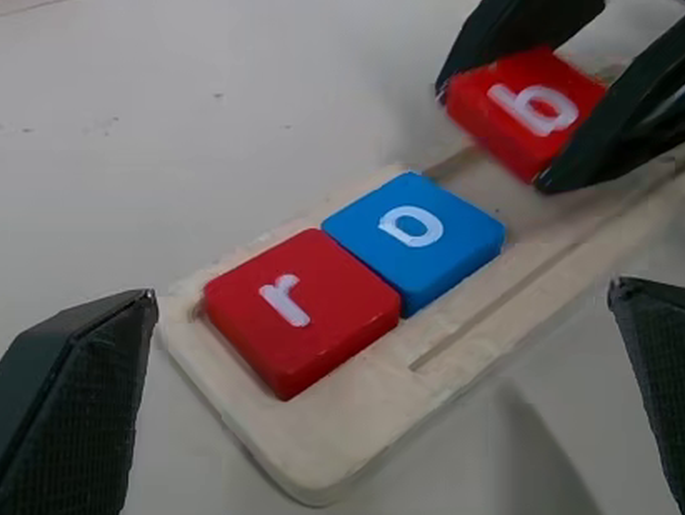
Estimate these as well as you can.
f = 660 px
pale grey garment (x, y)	Pale grey garment not visible
distance between the surface at column 0, row 14 and the surface at column 235, row 402 (centimetres)	24.2
the wooden tray @ column 362, row 419 vs the surface at column 467, row 229 nearer	wooden tray @ column 362, row 419
the surface at column 299, row 267 depth (centimetres)	14.3
